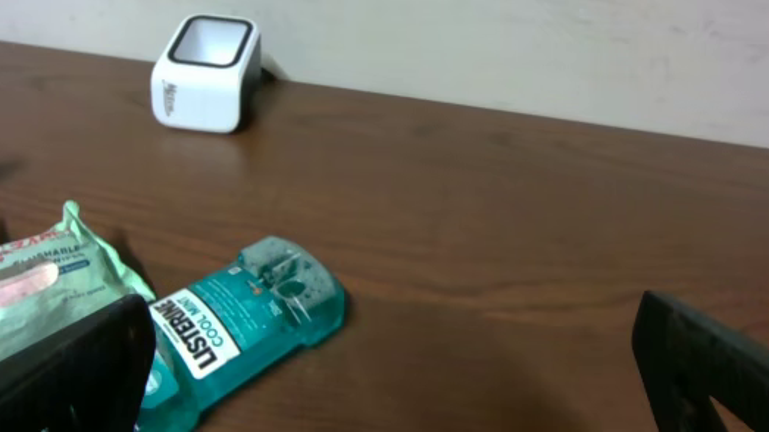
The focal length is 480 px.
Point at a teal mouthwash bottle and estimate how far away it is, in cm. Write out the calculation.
Location: (262, 309)
Endpoints: (190, 285), (252, 376)
Apparent size = sqrt((252 - 190)**2 + (376 - 285)**2) = 110 px
Actual size ~ 6.3 cm
Depth = focal length * actual size / apparent size = 480 * 6.3 / 110 = 27.5 cm
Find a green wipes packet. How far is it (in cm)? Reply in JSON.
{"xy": [13, 293], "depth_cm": 24.7}
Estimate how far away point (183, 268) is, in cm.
32.5
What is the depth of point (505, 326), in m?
0.31
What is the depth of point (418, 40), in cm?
57.8
